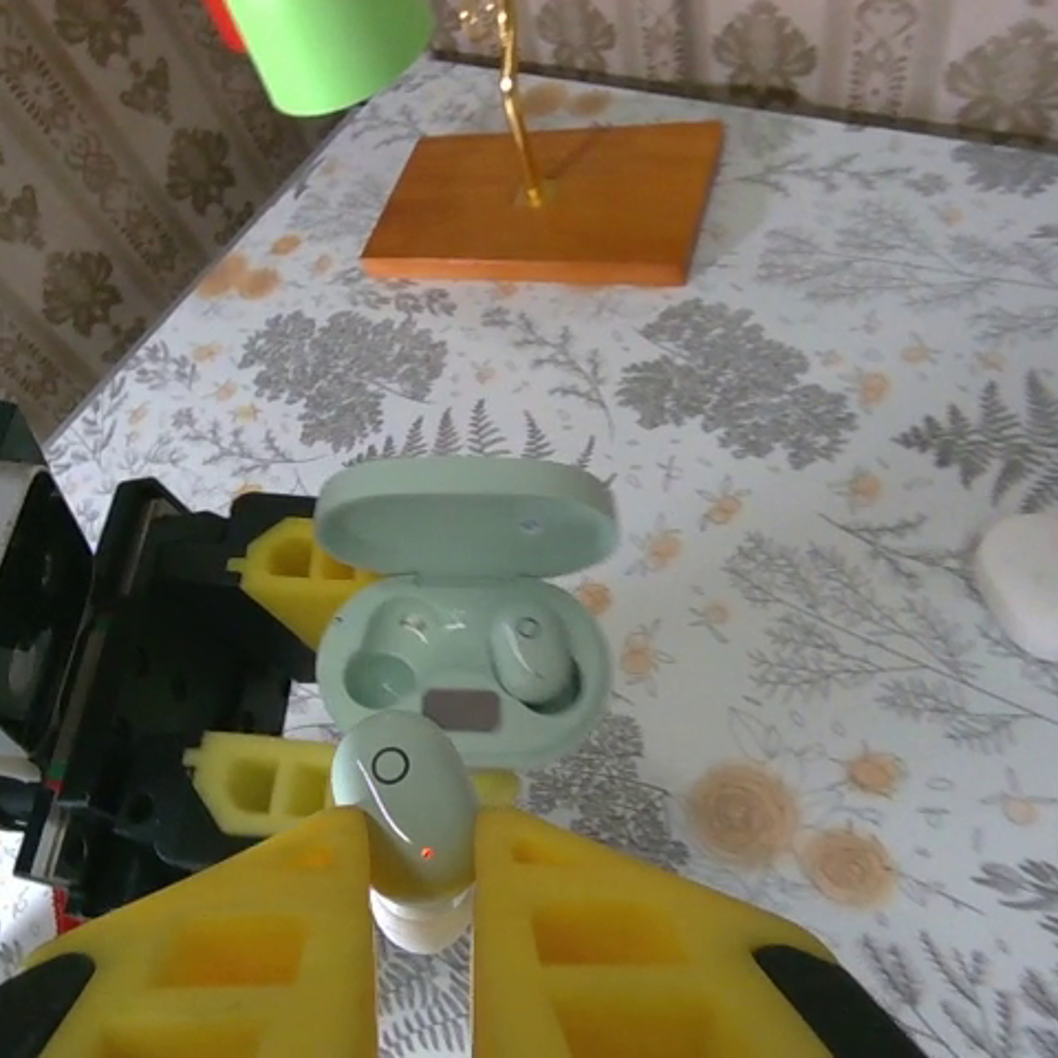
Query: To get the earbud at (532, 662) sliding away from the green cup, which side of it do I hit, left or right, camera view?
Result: left
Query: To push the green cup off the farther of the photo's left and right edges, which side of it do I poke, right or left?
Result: left
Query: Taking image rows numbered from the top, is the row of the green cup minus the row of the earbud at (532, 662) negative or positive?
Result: negative
